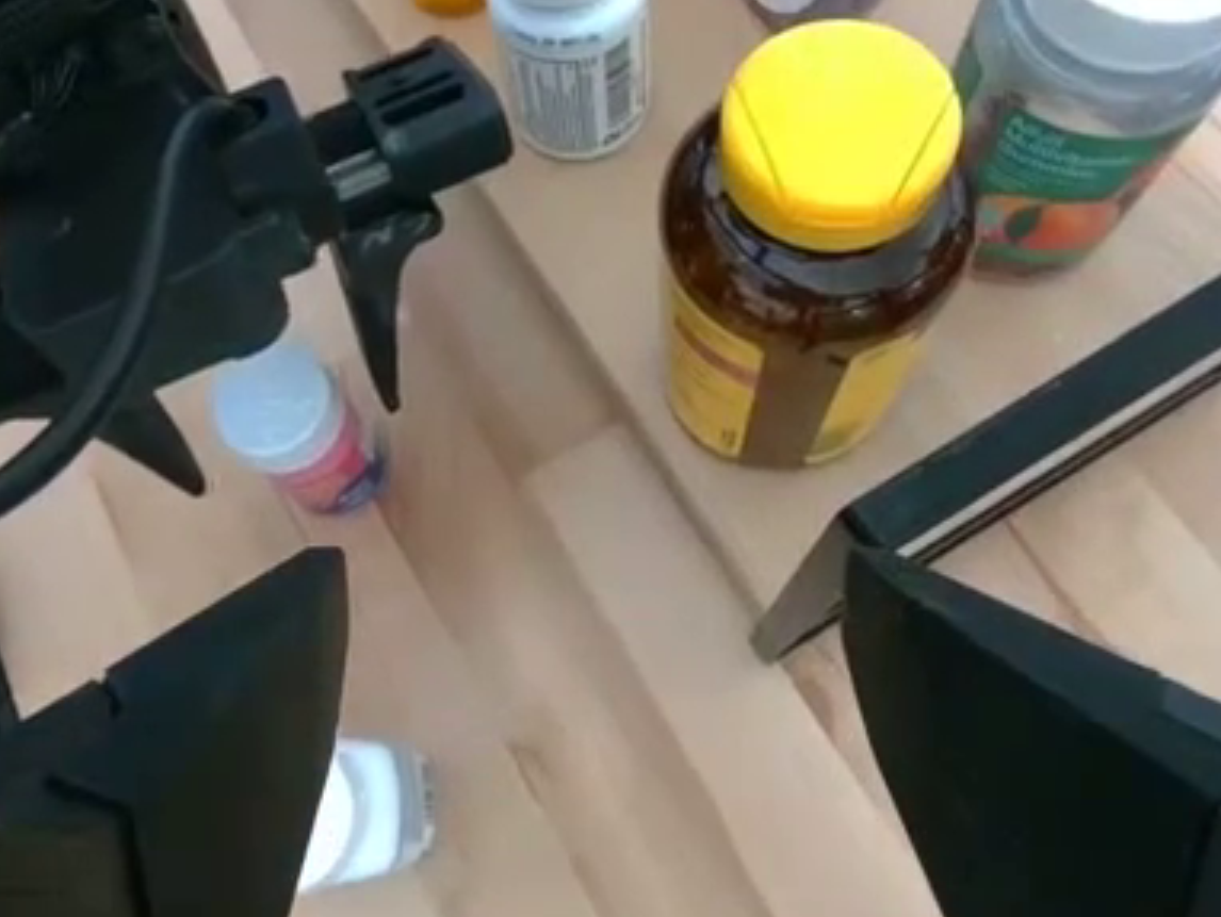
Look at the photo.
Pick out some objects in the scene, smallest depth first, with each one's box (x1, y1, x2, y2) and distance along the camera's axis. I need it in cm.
- white pill bottle: [297, 738, 435, 895], 27.8 cm
- small pink bottle: [211, 335, 387, 514], 31.4 cm

